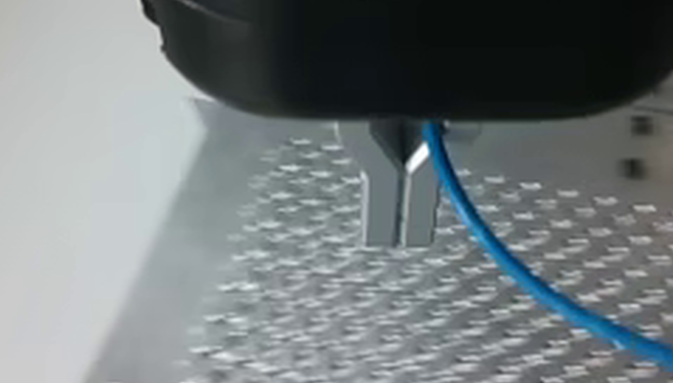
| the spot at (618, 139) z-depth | 48.5 centimetres |
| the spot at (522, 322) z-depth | 43.5 centimetres |
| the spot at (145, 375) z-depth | 45.4 centimetres |
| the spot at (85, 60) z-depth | 60.9 centimetres |
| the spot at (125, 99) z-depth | 58.4 centimetres |
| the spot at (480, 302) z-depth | 44.5 centimetres |
